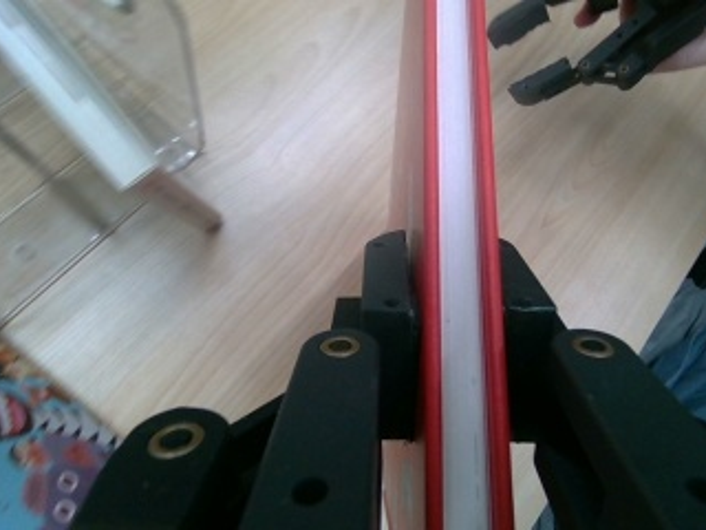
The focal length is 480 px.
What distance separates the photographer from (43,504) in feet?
0.719

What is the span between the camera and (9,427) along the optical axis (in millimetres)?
237

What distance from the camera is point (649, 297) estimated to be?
38.1 cm

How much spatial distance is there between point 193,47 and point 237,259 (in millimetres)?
152

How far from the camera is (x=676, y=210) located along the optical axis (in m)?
0.402

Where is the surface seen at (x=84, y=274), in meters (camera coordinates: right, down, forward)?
(-0.160, 0.006, 0.298)

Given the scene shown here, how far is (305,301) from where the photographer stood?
322 mm

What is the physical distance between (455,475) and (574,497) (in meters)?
0.017

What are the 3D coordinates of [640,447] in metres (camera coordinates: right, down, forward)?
(0.033, 0.021, 0.052)

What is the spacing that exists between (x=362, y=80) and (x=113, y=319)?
23.7 centimetres

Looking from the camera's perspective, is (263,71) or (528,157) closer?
(263,71)

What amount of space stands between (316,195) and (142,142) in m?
0.159

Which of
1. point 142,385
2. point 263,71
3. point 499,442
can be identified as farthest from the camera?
point 263,71

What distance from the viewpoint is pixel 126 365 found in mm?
294

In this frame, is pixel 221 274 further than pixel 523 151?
No

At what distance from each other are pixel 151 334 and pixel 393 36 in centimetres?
27.9

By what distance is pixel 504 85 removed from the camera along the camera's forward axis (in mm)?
387

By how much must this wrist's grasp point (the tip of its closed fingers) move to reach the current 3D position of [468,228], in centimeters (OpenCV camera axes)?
(0.2, -0.8, -2.7)

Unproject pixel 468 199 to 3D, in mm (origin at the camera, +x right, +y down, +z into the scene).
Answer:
(21, -12, 85)

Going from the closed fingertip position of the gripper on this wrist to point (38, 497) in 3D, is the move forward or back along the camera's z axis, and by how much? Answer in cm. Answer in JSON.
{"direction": "forward", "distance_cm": 10.9}

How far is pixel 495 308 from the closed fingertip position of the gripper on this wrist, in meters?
0.033

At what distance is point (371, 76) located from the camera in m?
0.363

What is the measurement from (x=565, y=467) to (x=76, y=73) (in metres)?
0.203

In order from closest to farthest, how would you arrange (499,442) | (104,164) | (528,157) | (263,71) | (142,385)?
(499,442)
(104,164)
(142,385)
(263,71)
(528,157)

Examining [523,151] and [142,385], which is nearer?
[142,385]

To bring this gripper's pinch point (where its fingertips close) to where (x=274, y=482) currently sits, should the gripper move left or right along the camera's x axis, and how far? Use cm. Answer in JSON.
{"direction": "left", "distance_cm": 2.6}

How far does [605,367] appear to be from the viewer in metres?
0.067
